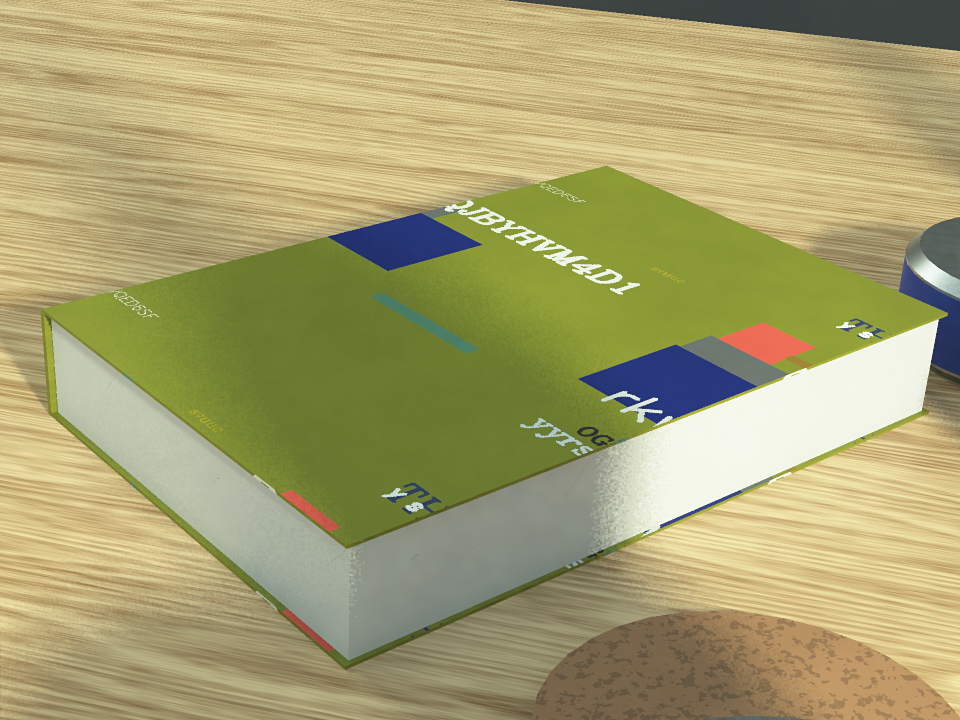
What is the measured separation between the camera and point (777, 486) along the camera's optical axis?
1.605 feet

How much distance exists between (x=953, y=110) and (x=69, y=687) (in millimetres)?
575

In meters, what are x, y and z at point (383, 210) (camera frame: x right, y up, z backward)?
(-0.038, 0.060, -0.668)

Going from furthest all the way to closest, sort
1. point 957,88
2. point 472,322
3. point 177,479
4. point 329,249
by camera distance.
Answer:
1. point 957,88
2. point 329,249
3. point 472,322
4. point 177,479

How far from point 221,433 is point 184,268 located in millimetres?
190

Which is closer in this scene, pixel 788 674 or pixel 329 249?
pixel 788 674

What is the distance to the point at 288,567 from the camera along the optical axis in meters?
0.416

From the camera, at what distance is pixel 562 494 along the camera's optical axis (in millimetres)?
433

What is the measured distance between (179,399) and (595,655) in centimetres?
13.0

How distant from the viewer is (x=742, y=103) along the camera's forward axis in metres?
0.815

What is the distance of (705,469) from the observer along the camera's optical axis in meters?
0.470

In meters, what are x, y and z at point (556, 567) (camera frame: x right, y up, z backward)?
(0.020, -0.055, -0.443)

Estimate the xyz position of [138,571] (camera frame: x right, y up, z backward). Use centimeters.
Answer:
(-8.9, -5.5, -43.5)

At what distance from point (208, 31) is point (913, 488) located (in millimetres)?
520

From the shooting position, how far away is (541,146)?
74.5cm

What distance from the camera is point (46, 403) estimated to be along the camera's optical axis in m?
0.513

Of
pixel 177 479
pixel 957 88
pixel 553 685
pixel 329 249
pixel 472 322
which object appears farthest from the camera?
pixel 957 88

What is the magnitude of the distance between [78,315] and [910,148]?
1.402 feet

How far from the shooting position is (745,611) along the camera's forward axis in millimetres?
432

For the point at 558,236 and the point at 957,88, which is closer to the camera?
the point at 558,236

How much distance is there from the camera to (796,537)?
46.5 cm

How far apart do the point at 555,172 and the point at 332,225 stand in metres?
0.114

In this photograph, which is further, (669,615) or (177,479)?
(177,479)
